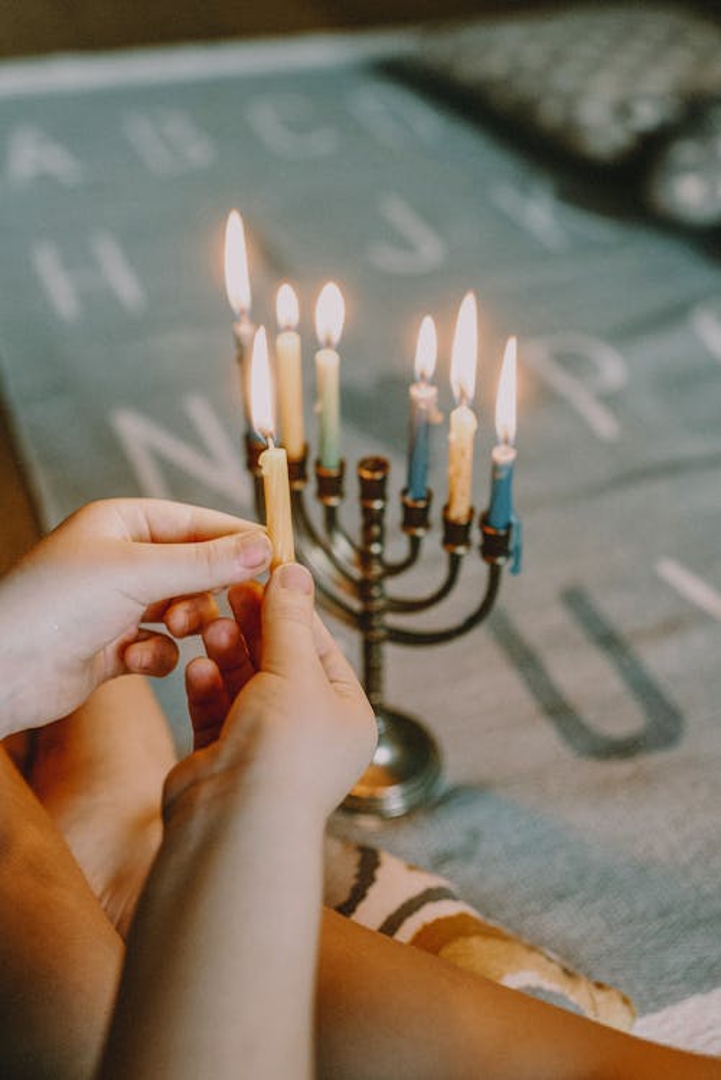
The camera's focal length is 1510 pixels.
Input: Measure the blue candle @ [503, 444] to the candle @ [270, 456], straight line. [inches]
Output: roughly 4.0 in
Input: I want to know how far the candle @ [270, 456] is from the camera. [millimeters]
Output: roughly 502 mm
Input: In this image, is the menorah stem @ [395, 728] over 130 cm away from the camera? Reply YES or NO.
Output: NO
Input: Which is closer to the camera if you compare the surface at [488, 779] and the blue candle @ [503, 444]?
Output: the blue candle @ [503, 444]
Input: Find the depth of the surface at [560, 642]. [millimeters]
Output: roughly 756 mm
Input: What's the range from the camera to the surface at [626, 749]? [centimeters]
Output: roughly 69.4 cm
